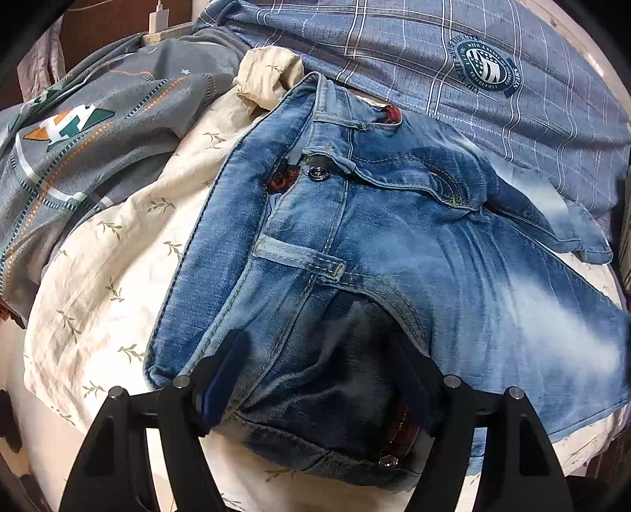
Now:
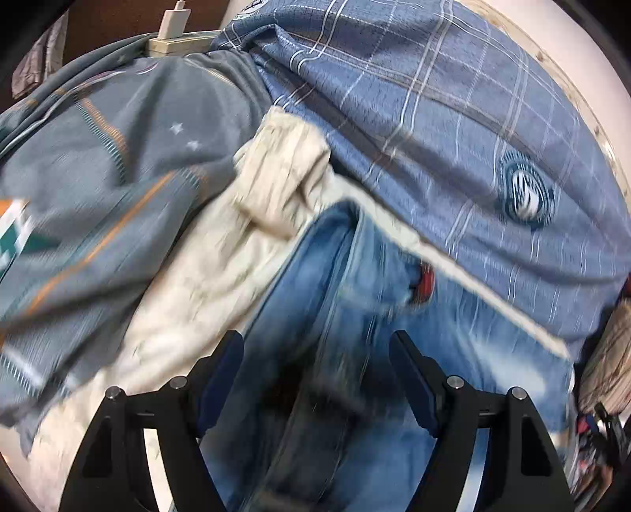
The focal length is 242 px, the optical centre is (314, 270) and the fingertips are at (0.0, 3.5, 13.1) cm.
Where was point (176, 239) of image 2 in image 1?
[196, 115]
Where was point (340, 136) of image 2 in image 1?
[311, 57]
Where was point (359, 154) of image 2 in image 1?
[329, 64]
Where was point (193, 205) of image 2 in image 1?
[207, 96]
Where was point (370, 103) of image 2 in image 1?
[323, 25]
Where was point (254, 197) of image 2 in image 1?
[250, 84]
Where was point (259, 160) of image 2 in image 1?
[249, 66]
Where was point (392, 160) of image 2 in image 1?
[356, 61]
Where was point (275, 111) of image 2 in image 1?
[254, 48]
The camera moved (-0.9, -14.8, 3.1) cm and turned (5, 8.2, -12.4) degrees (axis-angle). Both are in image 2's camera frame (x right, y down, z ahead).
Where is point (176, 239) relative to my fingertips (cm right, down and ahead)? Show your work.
In image 1: (196, 115)
Lens distortion: too large to triangulate
Depth by eye: about 16.0 cm
Right of the camera: about -10.4 cm
Down from the camera: about -2.4 cm
From the fingertips = (right, down, depth) - fingertips = (-10.4, -2.4, 16.0) - (0.0, 3.5, 13.1) = (-10.4, -5.9, 2.9) cm
If I closed now, would that point be between the fingertips? no
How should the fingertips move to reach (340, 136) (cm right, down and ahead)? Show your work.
In image 1: (311, 57)
Lens distortion: too large to triangulate
Depth by eye: about 27.9 cm
Right of the camera: about 3.4 cm
Down from the camera: about -17.4 cm
From the fingertips = (right, down, depth) - fingertips = (3.4, -17.4, 27.9) - (0.0, 3.5, 13.1) = (3.4, -20.9, 14.8) cm
If I closed now, would that point be between the fingertips? no
